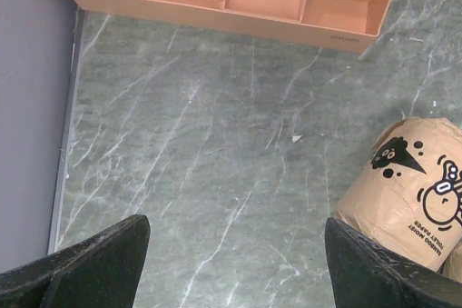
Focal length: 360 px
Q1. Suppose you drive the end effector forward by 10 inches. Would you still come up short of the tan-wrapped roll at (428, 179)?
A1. no

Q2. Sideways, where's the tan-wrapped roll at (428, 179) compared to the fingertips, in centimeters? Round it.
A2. right: 15 centimeters

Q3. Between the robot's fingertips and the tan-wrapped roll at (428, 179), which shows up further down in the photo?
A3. the robot's fingertips

